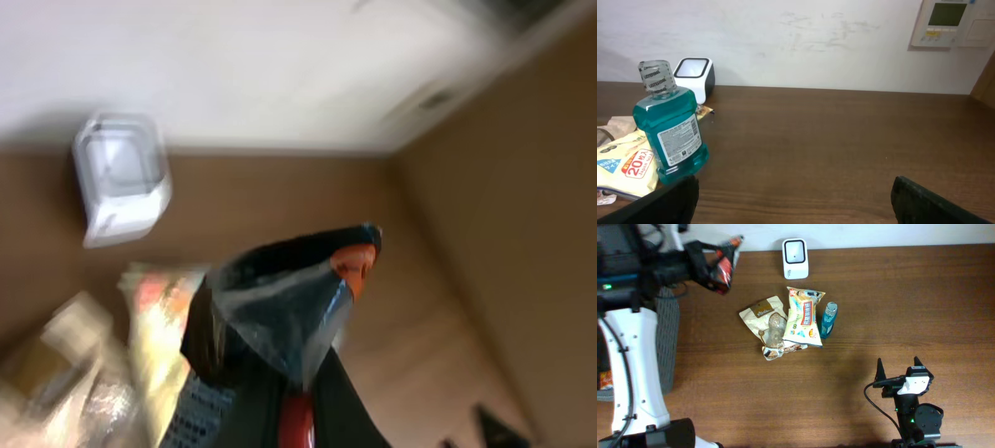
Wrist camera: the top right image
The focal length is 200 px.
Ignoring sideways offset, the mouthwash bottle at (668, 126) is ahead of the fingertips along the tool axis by 5.9 inches.
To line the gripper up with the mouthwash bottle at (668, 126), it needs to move 6.3 inches left.
